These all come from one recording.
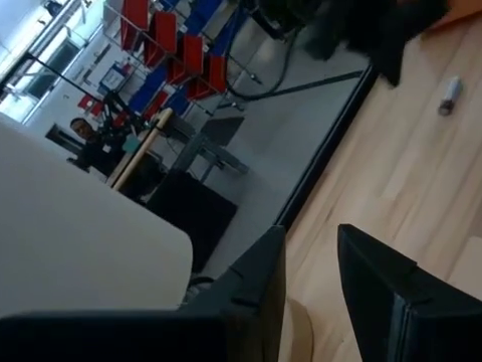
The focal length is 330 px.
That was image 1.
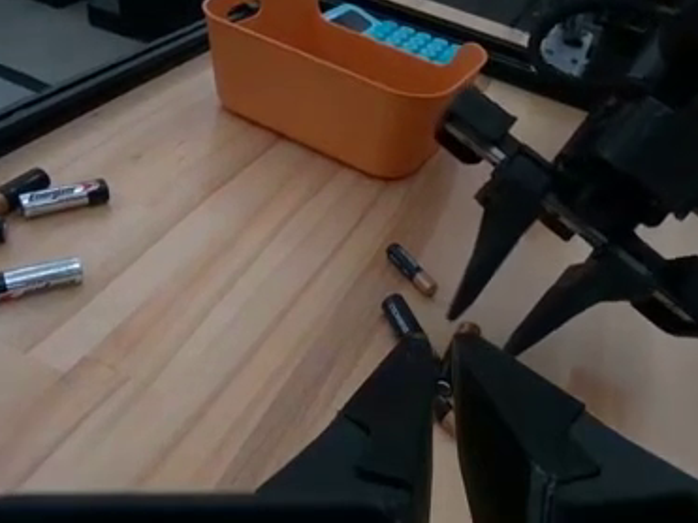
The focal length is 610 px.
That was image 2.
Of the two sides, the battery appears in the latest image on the left.
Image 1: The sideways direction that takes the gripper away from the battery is left.
